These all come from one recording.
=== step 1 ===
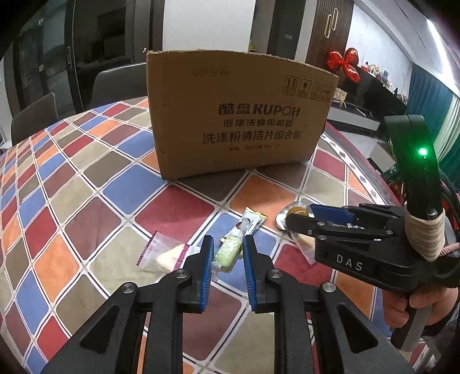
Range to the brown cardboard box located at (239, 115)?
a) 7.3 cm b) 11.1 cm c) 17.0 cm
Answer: c
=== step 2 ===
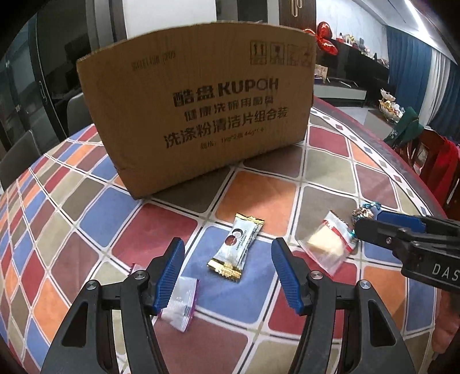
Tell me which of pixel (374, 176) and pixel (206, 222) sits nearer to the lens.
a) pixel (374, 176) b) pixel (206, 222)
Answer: b
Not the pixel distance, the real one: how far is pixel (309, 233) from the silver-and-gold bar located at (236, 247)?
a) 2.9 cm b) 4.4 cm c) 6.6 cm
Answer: c
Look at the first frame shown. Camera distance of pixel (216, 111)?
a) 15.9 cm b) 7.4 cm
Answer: a
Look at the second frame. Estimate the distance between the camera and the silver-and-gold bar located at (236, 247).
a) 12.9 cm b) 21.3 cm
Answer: a
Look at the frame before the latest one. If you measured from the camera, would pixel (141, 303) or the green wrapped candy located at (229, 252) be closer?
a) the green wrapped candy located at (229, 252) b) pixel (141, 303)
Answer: b
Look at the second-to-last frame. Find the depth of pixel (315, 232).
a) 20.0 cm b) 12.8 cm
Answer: b
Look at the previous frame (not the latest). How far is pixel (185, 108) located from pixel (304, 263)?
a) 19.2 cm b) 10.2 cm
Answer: a
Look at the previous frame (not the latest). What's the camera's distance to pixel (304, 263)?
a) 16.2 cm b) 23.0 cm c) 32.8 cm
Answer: a
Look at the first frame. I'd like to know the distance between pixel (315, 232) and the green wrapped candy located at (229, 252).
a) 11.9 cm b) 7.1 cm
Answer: b
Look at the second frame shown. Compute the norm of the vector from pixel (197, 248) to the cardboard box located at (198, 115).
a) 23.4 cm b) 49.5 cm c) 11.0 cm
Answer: c
